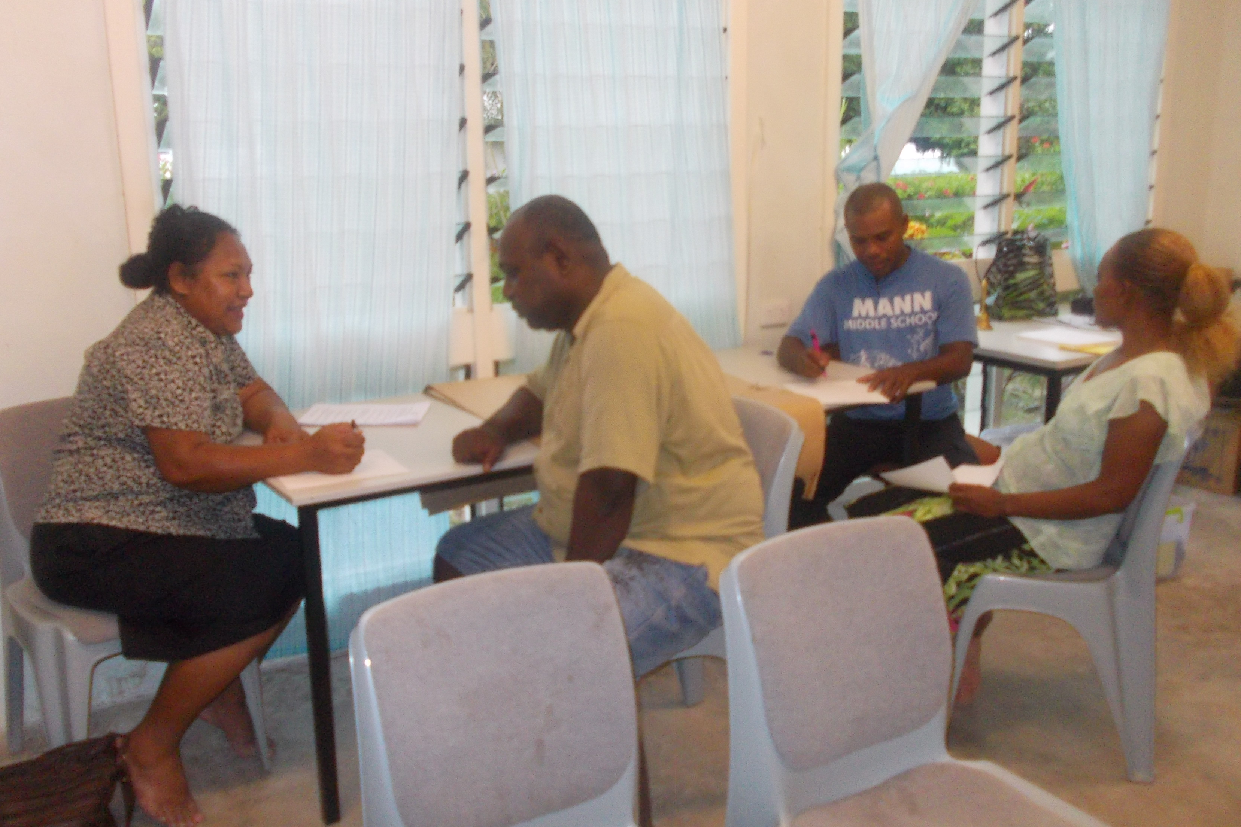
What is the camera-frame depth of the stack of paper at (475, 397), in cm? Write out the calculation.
Edges: (424, 392), (526, 381)
Real span across the line of sight ~ 29.6 cm
Apparent span = sqrt((526 - 424)**2 + (392 - 381)**2) = 103 px
Focal length ~ 990 px
Depth = focal length * real span / apparent span = 990 * 29.6 / 103 = 284.5 cm
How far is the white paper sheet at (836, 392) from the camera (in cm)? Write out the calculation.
Edges: (784, 384), (888, 402)
Real span across the line of sight ~ 30.4 cm
Apparent span = sqrt((888 - 784)**2 + (402 - 384)**2) = 106 px
Depth = focal length * real span / apparent span = 990 * 30.4 / 106 = 283.9 cm
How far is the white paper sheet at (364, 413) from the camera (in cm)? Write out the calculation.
Edges: (298, 418), (427, 410)
Real span across the line of sight ~ 35.2 cm
Apparent span = sqrt((427 - 298)**2 + (418 - 410)**2) = 129 px
Depth = focal length * real span / apparent span = 990 * 35.2 / 129 = 270.1 cm
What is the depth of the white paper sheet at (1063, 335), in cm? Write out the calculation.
Edges: (1018, 332), (1120, 340)
Real span across the line of sight ~ 37.0 cm
Apparent span = sqrt((1120 - 1018)**2 + (340 - 332)**2) = 102 px
Depth = focal length * real span / apparent span = 990 * 37.0 / 102 = 359.1 cm
